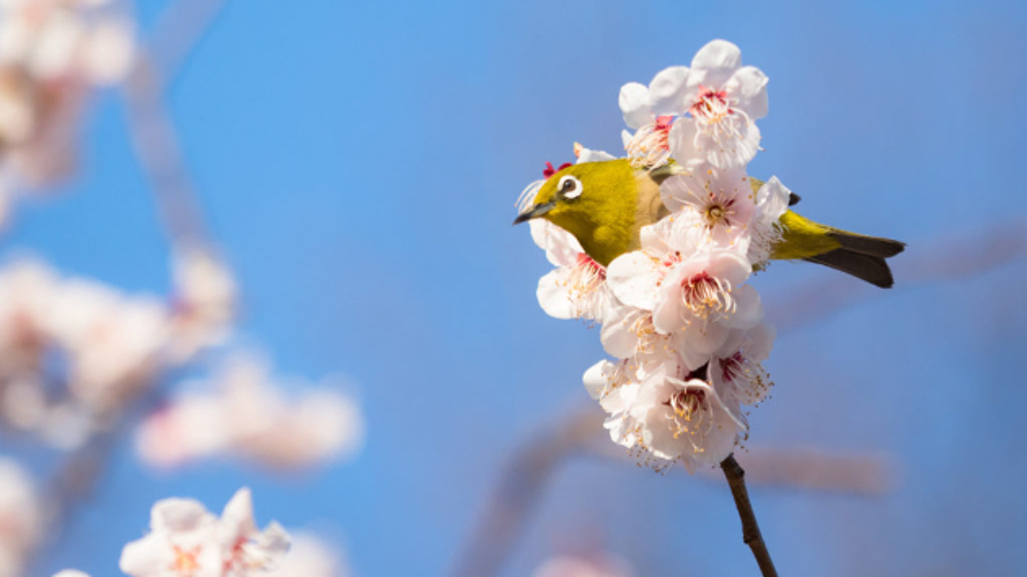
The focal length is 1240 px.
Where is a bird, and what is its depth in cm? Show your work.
Position in the image: (638, 204)
Endpoints: (537, 194), (902, 250)
Size in pixels = √((902 - 537)² + (250 - 194)²) = 369 px
Actual size ≈ 10.2 cm
Depth = focal length × actual size / size in pixels = 1240 × 10.2 / 369 = 34.3 cm
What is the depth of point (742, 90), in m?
0.317
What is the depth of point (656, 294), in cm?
30.9
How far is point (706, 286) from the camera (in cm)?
30.7
